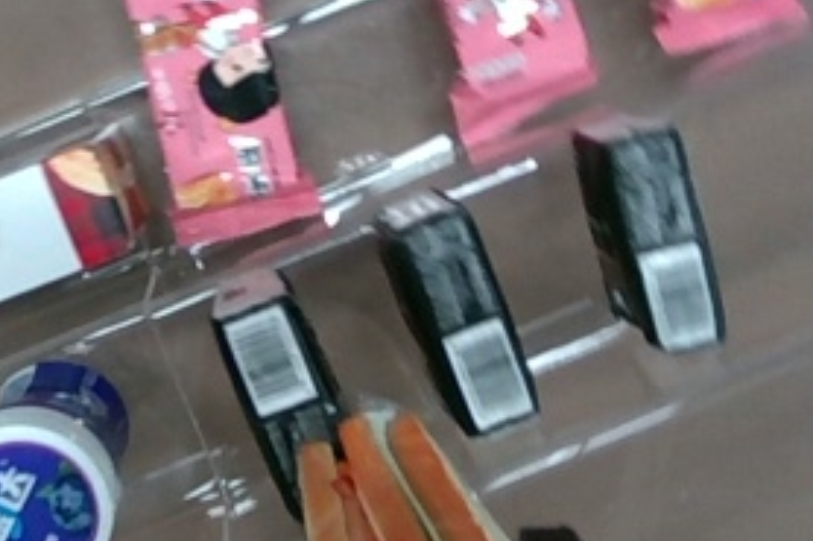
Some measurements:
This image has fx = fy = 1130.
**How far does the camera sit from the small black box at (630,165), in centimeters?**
Approx. 35.4 centimeters.

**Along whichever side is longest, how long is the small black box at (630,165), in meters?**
Approx. 0.075 meters.

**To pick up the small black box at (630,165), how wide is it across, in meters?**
Approx. 0.036 meters.

